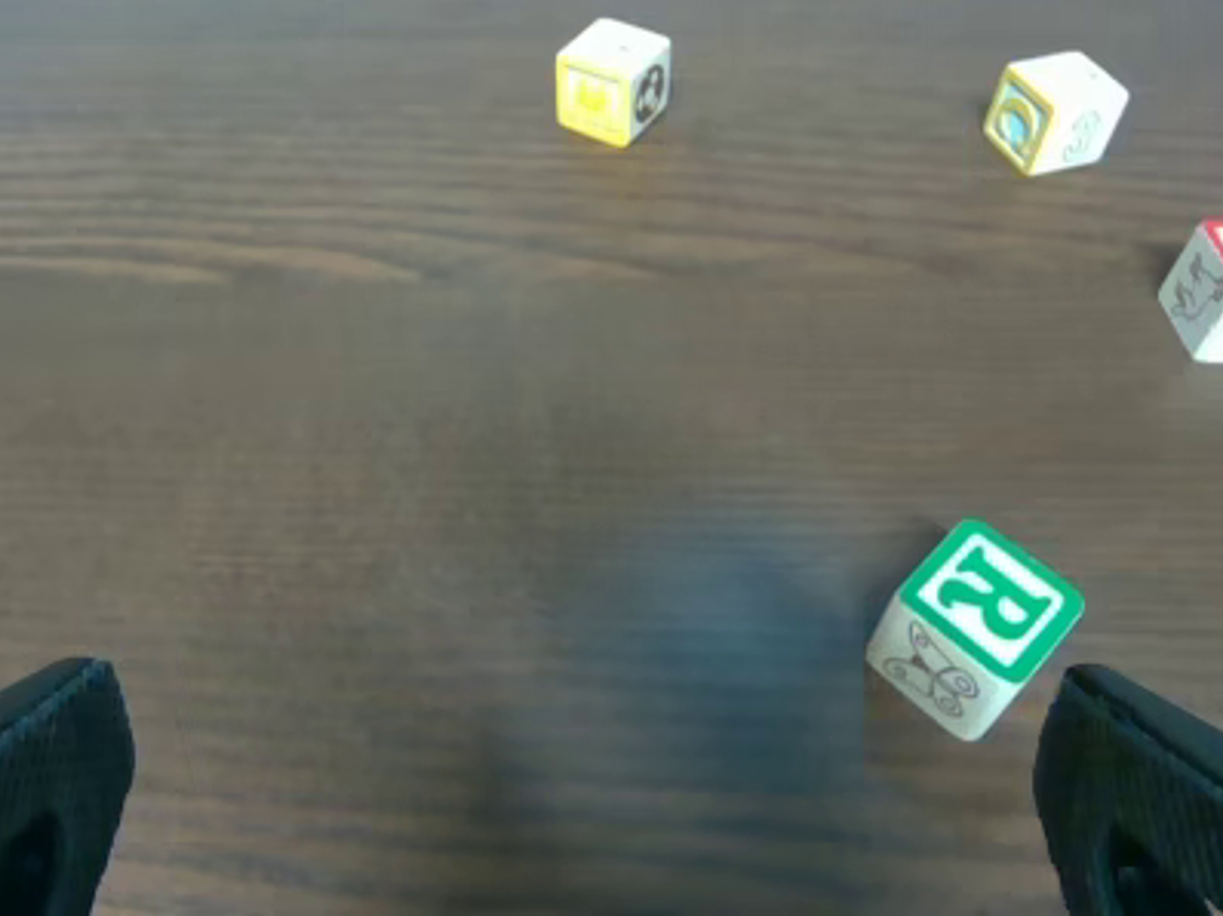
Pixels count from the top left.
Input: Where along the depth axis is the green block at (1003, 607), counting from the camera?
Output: Approximately 20.7 centimeters
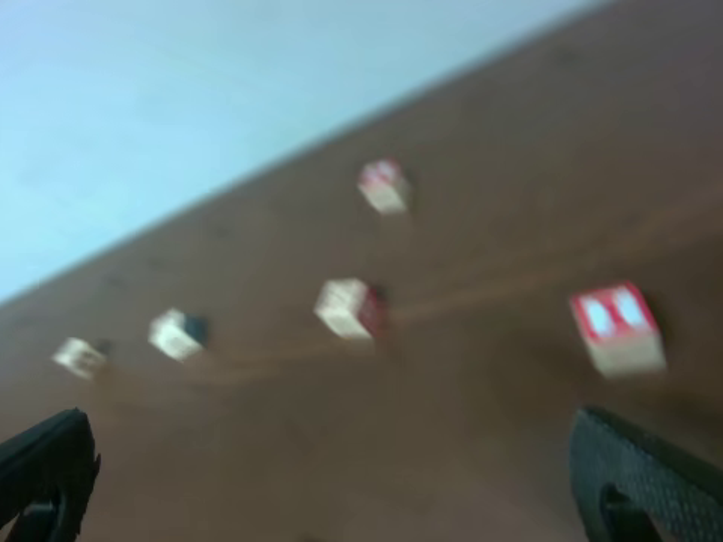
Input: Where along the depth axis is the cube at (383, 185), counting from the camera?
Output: Approximately 43.8 centimeters
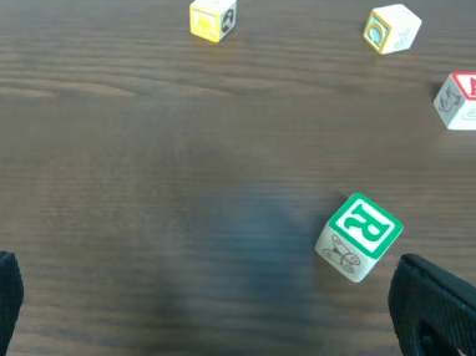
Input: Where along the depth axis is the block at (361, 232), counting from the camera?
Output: Approximately 20.6 centimeters
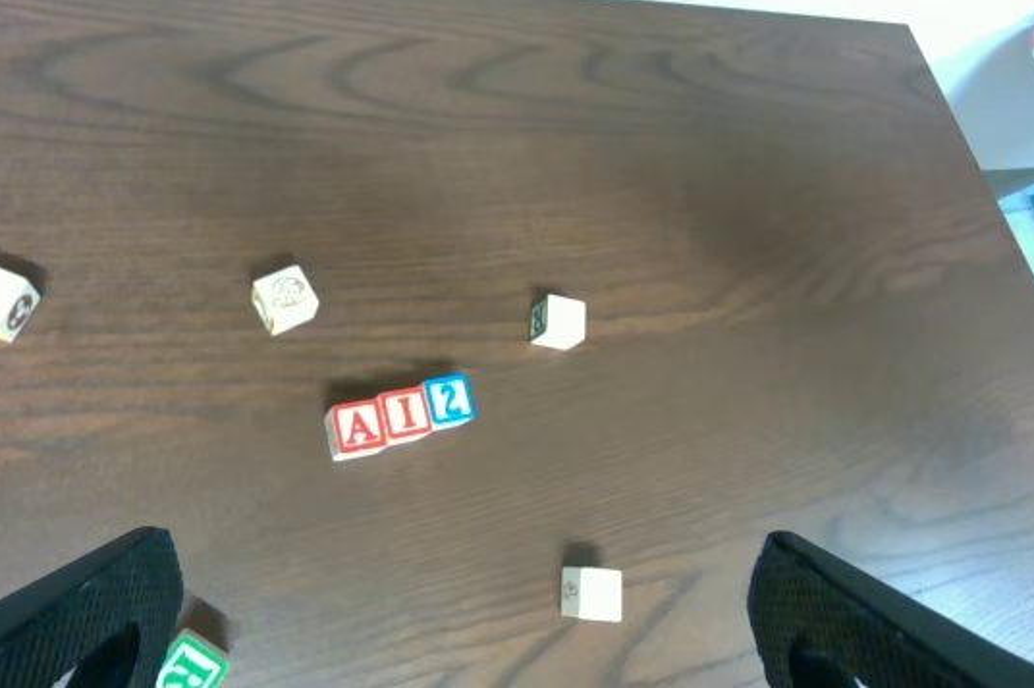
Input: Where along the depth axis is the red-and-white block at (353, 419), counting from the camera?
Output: Approximately 37.6 centimeters
